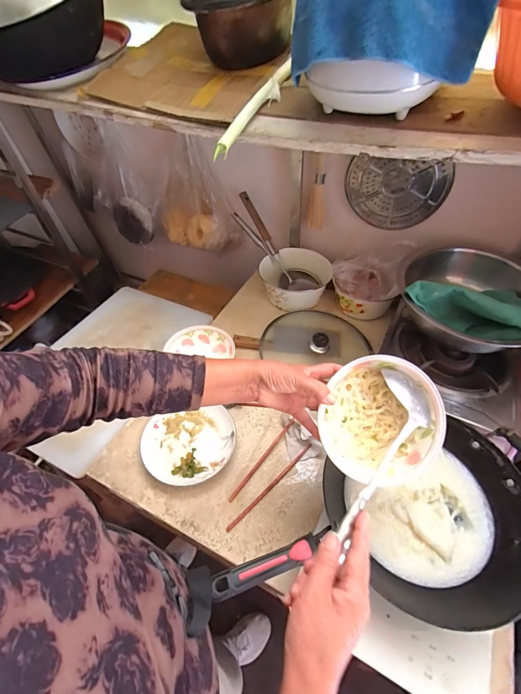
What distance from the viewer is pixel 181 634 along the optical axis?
0.30 meters

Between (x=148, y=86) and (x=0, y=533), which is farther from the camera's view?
(x=148, y=86)

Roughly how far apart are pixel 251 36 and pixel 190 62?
18.2cm

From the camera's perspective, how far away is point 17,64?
728mm

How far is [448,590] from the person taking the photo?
486 millimetres

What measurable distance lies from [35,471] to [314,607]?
0.903 ft

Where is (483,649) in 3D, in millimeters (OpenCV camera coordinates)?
(308, 418, 452)

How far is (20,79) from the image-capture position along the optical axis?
75.6cm

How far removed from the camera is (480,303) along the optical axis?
649 millimetres

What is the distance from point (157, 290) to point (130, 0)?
760mm

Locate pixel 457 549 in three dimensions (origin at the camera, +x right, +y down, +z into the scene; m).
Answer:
(0.315, 0.324, 0.524)

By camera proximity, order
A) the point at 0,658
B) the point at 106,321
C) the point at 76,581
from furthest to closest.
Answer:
the point at 106,321 → the point at 76,581 → the point at 0,658

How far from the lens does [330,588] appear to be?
0.32 metres

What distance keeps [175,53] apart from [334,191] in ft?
1.63

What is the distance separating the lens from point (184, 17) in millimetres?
874

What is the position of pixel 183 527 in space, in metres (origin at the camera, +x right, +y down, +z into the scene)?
(-0.144, 0.339, 0.615)

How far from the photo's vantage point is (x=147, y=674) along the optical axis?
21.7 cm

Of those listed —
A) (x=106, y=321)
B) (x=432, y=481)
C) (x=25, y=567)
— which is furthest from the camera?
(x=106, y=321)

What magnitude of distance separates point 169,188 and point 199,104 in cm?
44.9

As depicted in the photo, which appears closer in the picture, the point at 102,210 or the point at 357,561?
the point at 357,561

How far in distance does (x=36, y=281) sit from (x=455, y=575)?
1487 mm

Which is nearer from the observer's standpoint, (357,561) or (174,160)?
(357,561)

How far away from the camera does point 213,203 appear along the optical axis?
1.08 meters
